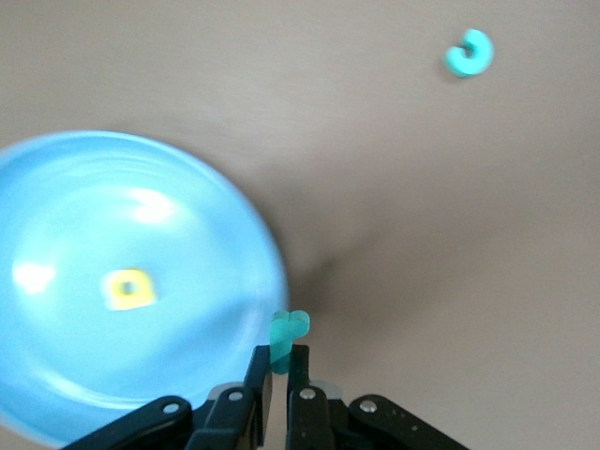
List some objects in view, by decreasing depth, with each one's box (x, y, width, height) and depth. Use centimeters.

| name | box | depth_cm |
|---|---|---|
| yellow foam piece | [105, 269, 52, 41] | 22.1 |
| blue plate | [0, 131, 287, 314] | 21.9 |

